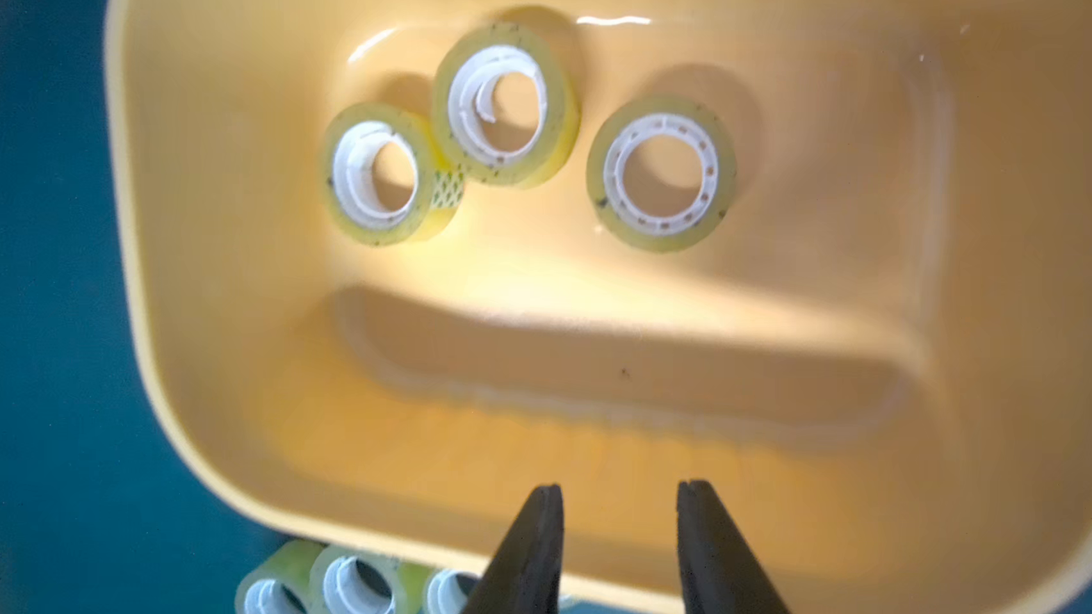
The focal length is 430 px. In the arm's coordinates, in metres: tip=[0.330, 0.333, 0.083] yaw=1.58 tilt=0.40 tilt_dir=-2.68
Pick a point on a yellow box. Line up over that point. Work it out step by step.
Yellow box: at (196, 387)
Spot straight below the gripper: (643, 407)
Error right in the image ~ -0.125 m
Error up in the image ~ 0.017 m
Image right, in the arm's axes = (cos(yaw), sin(yaw)) = (cos(1.58), sin(1.58)) = (-0.009, 1.000)
Image up, in the arm's axes = (-sin(yaw), cos(yaw)) = (-1.000, -0.009)
Move = error right * image right + error up * image up = -0.125 * (-0.009, 1.000) + 0.017 * (-1.000, -0.009) = (-0.016, -0.125) m
Target = tip + move = (0.330, 0.333) + (-0.016, -0.125) = (0.314, 0.208) m
Distance to move = sqrt((-0.016)**2 + (-0.125)**2) = 0.126 m
Lined up before the move (within 0.02 m)? 0.126 >= 0.02, so no
